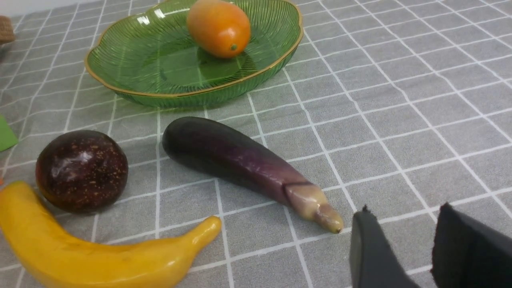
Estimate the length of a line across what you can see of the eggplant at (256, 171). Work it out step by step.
True size ≈ 3.4 cm
Edges: (249, 189), (267, 149)
Size in pixels = √((267 − 249)² + (189 − 149)²) = 44 px
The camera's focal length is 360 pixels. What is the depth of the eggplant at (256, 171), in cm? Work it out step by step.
Distance = focal length × true size / size in pixels = 360 × 3.4 / 44 = 27.8 cm
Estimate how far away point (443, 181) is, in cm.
26.9
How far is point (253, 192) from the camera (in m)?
0.285
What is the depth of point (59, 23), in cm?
60.2
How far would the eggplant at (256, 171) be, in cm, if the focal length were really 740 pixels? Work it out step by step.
Distance = focal length × true size / size in pixels = 740 × 3.4 / 44 = 57.2 cm
